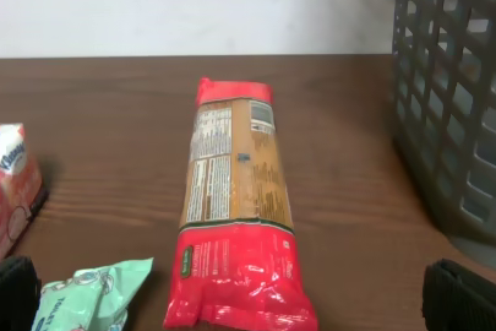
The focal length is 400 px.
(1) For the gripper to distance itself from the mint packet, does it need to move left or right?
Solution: Right.
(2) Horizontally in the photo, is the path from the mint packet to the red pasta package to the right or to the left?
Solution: Right.
